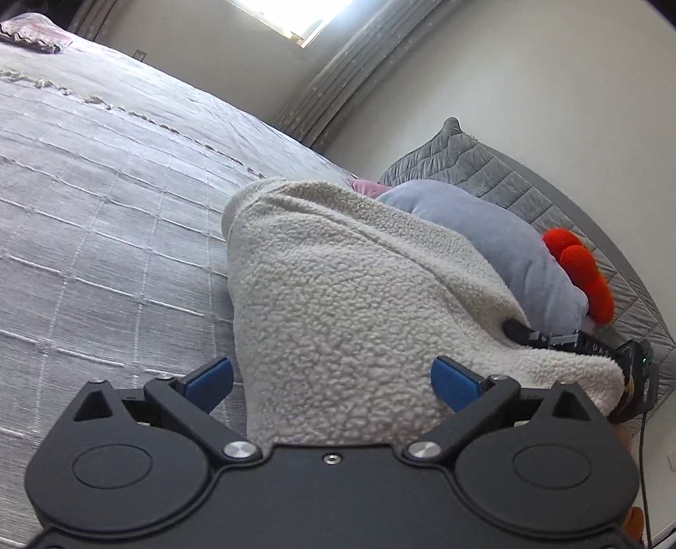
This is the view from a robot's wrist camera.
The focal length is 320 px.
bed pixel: <105, 211>
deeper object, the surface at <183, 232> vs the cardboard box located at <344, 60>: Not in this picture
